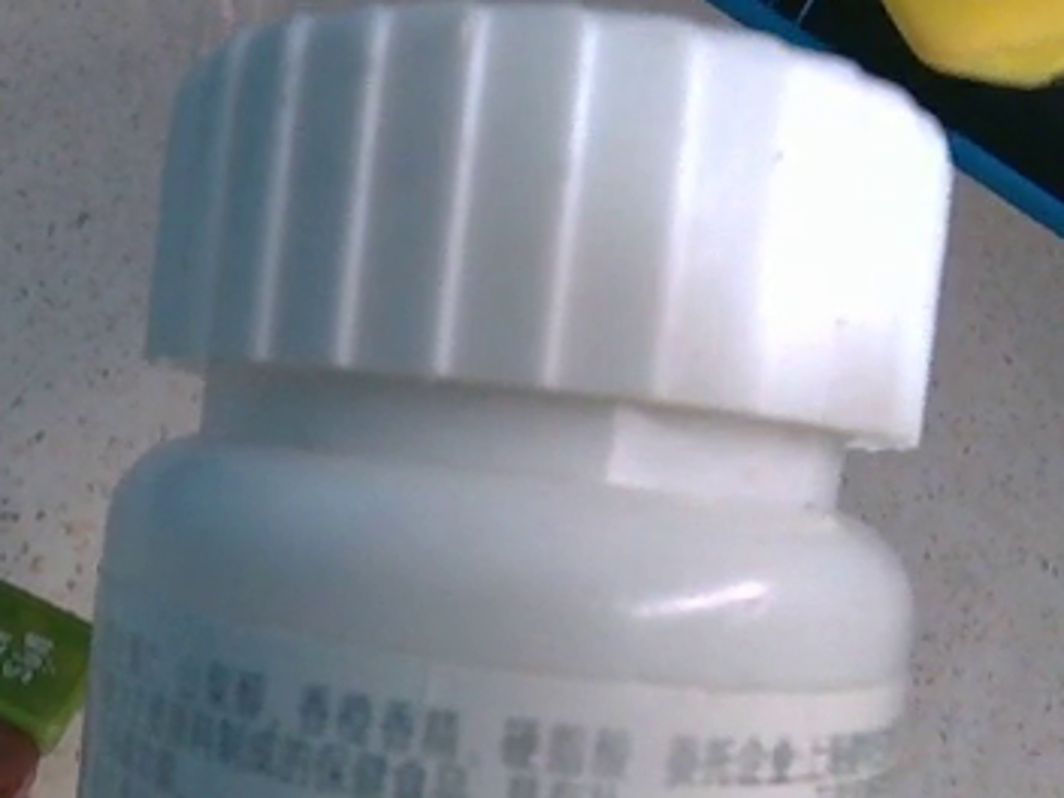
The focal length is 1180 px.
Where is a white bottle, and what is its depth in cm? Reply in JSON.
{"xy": [500, 642], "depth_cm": 4.8}
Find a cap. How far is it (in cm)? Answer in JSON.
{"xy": [554, 197], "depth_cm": 4.7}
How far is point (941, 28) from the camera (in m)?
0.13
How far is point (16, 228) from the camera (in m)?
0.36
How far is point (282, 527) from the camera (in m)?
0.05
